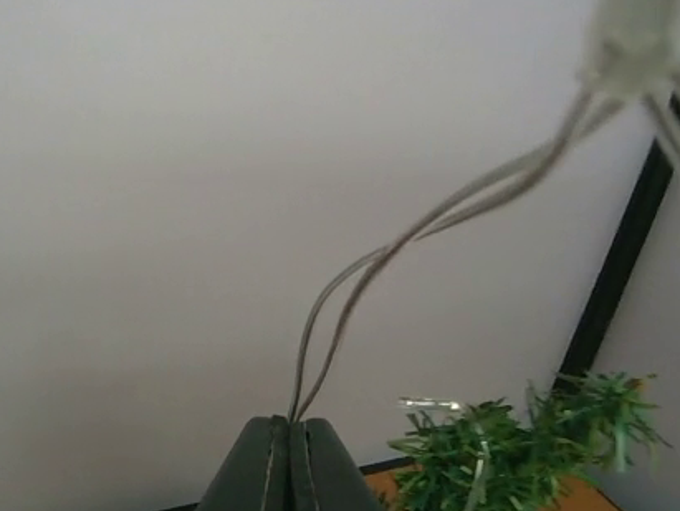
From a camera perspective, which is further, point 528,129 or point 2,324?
point 528,129

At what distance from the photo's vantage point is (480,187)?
767mm

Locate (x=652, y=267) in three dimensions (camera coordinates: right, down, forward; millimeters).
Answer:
(436, 15, 947)

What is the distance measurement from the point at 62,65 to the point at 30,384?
30.1 cm

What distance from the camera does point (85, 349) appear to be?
0.602 metres

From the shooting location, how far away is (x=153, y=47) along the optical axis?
0.505 metres

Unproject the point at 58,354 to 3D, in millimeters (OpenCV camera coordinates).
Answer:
(-264, 93, 590)

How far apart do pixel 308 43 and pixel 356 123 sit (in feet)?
0.329

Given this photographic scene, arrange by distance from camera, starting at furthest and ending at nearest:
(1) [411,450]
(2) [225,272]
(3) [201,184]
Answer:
(2) [225,272] > (3) [201,184] > (1) [411,450]

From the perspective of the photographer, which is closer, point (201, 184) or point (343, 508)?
point (343, 508)

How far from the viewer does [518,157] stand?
0.787 metres

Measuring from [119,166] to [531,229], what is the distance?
0.542 meters

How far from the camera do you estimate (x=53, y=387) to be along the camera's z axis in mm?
603

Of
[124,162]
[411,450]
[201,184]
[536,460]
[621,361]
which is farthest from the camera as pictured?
[621,361]

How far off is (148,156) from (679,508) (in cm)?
85.0

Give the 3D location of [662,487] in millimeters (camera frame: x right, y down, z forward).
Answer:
(444, 319, 951)

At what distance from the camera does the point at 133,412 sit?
2.181 feet

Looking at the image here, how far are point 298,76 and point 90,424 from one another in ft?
1.321

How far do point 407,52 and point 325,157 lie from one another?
132 mm

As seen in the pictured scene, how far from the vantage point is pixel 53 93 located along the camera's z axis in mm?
482

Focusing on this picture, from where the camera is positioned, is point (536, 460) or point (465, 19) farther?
point (465, 19)

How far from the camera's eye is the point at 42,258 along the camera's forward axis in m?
0.540

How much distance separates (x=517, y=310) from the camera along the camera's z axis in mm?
921
